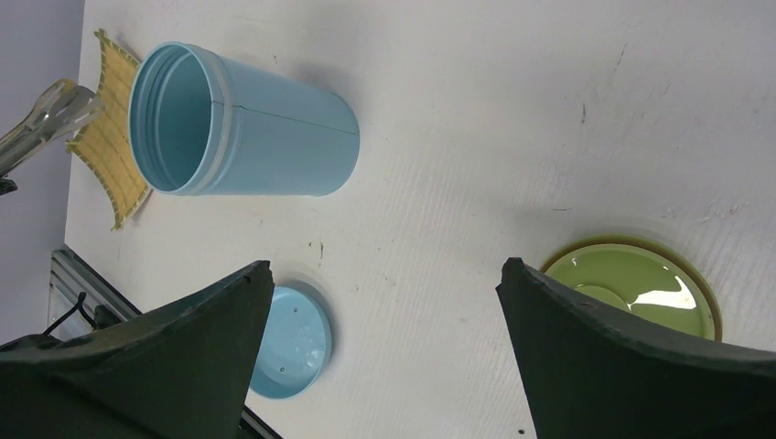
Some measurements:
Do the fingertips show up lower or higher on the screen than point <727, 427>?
The fingertips are higher in the picture.
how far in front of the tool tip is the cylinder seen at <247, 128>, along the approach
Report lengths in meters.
The cylinder seen at <247, 128> is 0.135 m ahead.
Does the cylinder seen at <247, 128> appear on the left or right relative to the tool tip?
Left!
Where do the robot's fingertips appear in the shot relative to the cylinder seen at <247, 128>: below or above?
In the shot, the robot's fingertips are below the cylinder seen at <247, 128>.
